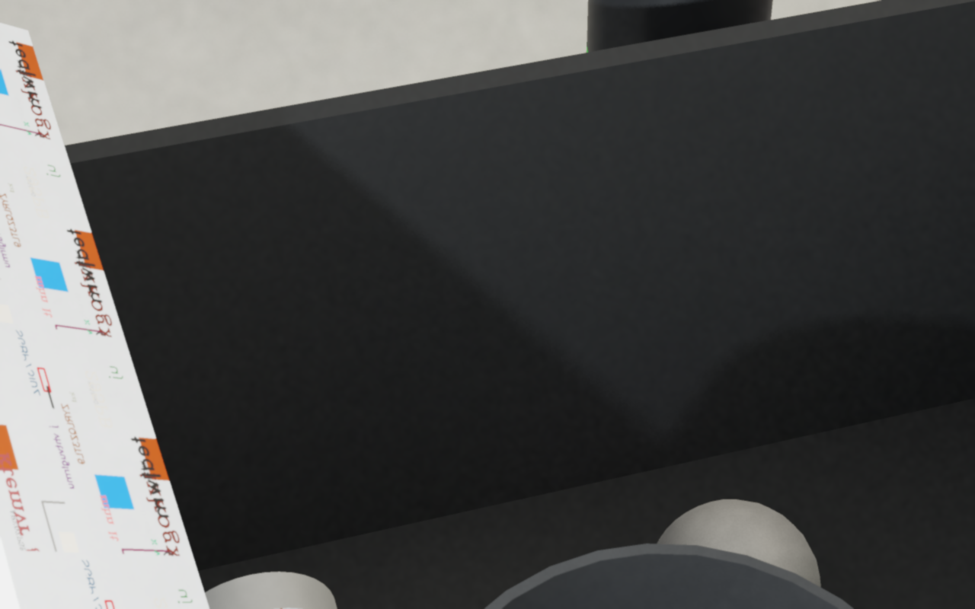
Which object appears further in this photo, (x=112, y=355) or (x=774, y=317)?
(x=774, y=317)

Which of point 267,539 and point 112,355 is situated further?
point 267,539

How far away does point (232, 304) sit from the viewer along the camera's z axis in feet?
2.41

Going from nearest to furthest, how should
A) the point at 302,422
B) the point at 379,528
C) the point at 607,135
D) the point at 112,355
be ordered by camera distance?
the point at 112,355 → the point at 607,135 → the point at 302,422 → the point at 379,528

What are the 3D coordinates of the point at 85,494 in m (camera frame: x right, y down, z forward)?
(-0.097, 0.046, 0.483)

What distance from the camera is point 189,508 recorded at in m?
0.80

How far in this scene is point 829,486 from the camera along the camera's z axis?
855mm

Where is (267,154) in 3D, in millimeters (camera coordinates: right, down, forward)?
(-76, -52, 695)

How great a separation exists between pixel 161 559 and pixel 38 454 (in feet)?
0.13

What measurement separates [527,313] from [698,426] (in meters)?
0.12

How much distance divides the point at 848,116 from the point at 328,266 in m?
0.20

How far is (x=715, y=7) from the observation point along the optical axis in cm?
79.1

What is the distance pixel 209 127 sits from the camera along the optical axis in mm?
689

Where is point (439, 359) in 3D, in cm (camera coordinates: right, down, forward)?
(-1.9, 2.2, 78.4)

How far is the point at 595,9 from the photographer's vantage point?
0.82 m

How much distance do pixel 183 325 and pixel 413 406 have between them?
10.8 centimetres

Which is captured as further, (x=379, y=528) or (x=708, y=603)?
(x=379, y=528)

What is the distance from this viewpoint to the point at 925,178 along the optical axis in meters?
0.79

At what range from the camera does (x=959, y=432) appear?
878mm

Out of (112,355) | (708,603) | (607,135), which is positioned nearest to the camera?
(112,355)

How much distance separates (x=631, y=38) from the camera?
804mm

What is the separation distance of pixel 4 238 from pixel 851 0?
855 millimetres

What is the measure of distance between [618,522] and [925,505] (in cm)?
13.0
